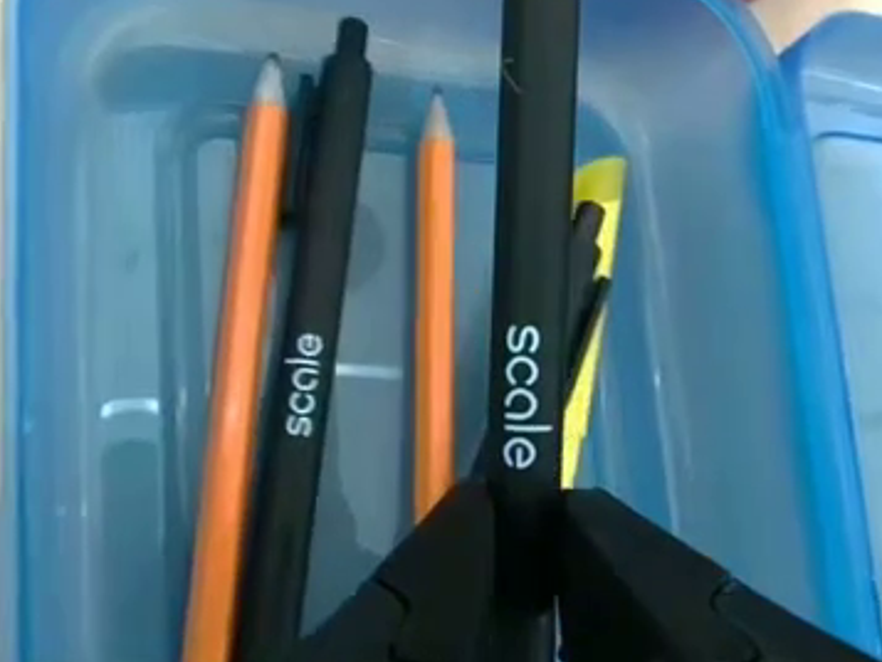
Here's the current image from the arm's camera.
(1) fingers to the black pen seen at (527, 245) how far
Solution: Approximately 3.5 centimeters
